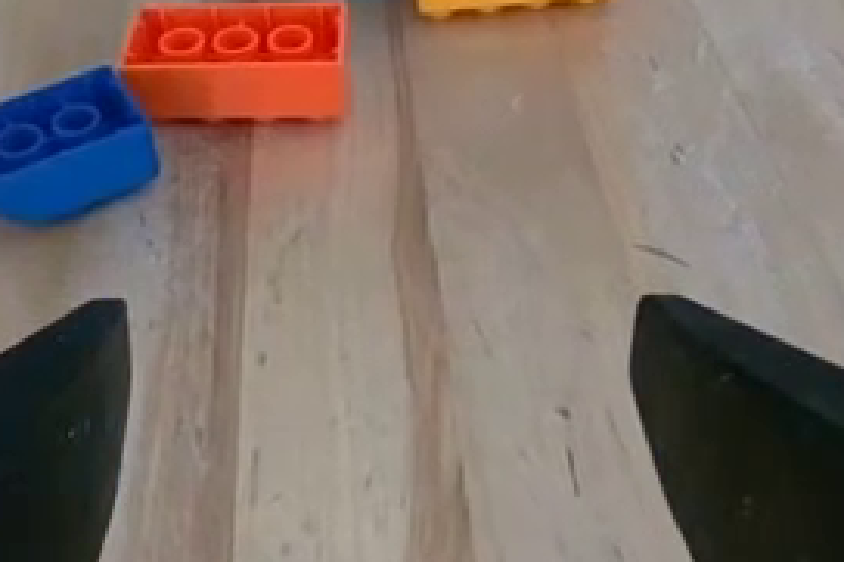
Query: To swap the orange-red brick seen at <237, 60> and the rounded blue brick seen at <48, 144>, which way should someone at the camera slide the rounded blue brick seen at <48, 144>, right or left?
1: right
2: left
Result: 1
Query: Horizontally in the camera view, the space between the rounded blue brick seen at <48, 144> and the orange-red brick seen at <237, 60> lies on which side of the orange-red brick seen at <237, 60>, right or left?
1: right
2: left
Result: 2
